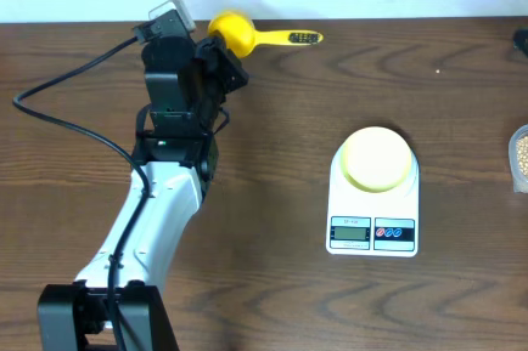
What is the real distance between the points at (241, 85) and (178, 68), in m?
0.153
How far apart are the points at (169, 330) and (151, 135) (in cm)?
25.9
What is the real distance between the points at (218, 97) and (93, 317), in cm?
33.3
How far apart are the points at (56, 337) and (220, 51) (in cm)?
40.0
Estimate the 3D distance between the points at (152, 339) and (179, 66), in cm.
29.7
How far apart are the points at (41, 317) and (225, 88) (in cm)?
39.9
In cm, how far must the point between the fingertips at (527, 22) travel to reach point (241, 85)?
37.2
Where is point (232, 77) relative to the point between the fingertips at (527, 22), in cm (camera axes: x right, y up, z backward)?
-37.2, -6.0, -3.1
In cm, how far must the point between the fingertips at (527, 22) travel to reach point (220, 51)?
38.4
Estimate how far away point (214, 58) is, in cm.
70.2
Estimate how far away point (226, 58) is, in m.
0.701
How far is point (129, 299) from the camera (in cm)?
43.9
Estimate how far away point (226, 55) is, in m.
0.700
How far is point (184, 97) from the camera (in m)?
0.604
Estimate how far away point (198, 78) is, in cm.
62.2
